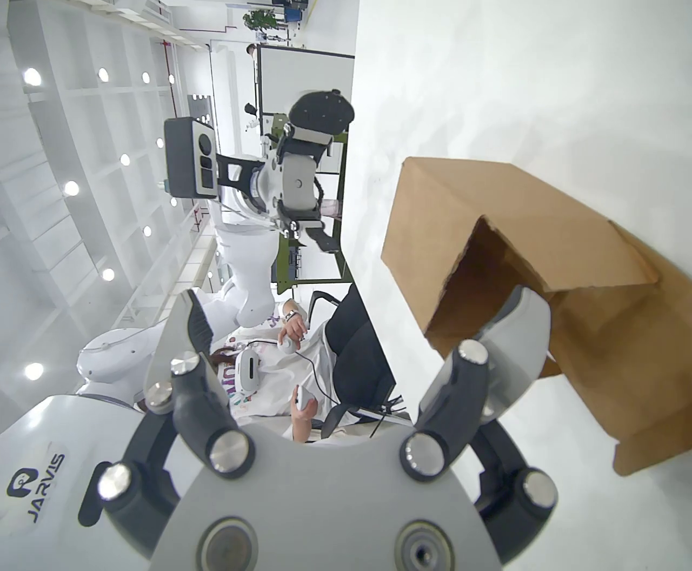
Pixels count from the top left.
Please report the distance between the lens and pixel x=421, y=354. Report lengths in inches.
around 13 in

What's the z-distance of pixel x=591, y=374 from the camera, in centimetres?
around 13 cm

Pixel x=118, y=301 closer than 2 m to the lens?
no

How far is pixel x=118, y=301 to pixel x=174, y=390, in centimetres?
around 591 cm

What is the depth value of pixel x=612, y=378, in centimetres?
around 12 cm

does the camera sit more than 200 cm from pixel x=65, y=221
yes

